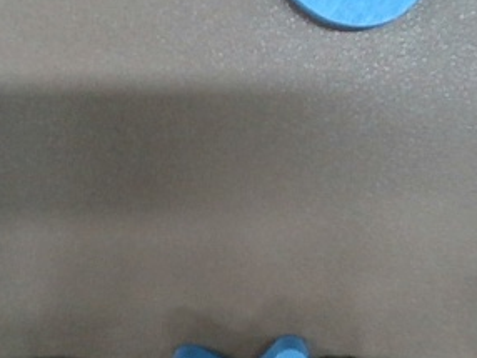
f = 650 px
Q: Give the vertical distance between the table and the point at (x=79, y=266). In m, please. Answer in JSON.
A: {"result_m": 0.000}
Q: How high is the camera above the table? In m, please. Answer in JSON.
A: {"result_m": 0.143}
